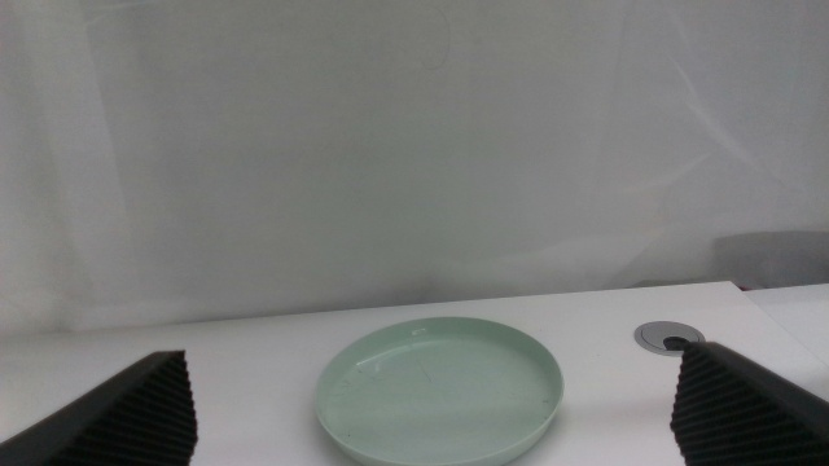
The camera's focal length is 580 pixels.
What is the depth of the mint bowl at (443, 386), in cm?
43.4
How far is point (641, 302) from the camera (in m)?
0.580
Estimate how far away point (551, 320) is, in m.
0.556
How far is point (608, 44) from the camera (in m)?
0.556
